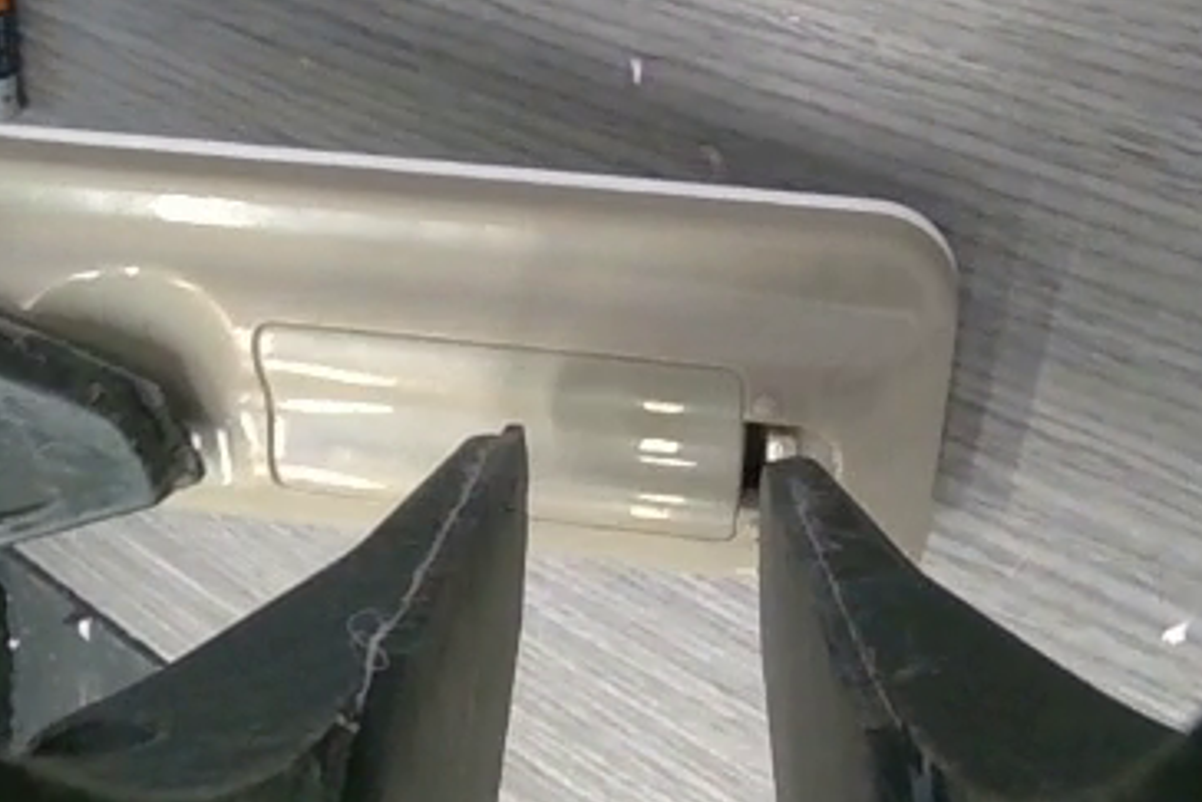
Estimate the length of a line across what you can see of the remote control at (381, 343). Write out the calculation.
True size ≈ 10.7 cm
Edge pixels: (19, 311), (947, 394)
Size in the image = √((947 − 19)² + (394 − 311)²) = 932 px
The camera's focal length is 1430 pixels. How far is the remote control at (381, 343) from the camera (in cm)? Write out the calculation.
Depth = focal length × true size ÷ size in the image = 1430 × 10.7 ÷ 932 = 16.4 cm
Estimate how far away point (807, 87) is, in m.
0.171
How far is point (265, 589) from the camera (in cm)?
28.3
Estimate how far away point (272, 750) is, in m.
0.070
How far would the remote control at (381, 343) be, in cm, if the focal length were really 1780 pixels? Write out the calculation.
Depth = focal length × true size ÷ size in the image = 1780 × 10.7 ÷ 932 = 20.4 cm
